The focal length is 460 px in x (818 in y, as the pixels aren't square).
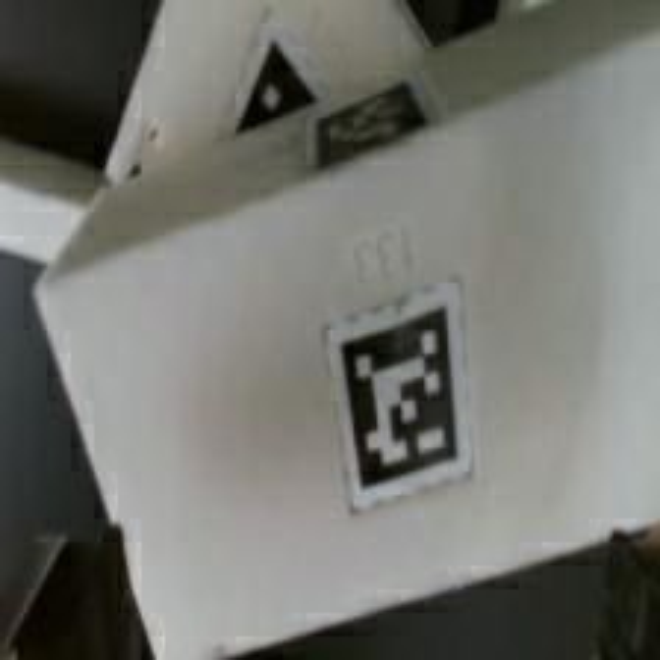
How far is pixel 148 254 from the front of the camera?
0.080m

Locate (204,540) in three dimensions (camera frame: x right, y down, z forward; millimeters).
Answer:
(-27, 25, 97)

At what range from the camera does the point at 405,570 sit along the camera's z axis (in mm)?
99

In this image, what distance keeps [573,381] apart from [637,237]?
18mm

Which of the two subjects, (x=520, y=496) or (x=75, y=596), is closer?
(x=75, y=596)

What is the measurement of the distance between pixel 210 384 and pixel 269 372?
0.036ft

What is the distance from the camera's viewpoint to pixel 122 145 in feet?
0.349

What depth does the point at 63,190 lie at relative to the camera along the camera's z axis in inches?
8.96

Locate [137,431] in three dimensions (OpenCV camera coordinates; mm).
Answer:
(-38, 11, 89)

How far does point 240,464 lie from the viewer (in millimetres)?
91

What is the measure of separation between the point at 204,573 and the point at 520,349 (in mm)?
69

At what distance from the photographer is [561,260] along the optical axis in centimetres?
8.3

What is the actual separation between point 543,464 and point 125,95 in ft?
0.721

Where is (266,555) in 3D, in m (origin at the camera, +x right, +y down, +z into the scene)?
(-0.014, 0.027, 0.098)

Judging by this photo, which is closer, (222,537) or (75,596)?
(75,596)

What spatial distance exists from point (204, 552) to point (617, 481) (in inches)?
3.35

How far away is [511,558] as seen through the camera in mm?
97

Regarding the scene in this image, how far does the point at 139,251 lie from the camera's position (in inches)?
3.15

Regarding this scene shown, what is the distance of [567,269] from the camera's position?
0.083 meters

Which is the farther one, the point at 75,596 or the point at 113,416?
the point at 113,416

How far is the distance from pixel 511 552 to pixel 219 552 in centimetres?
6.1
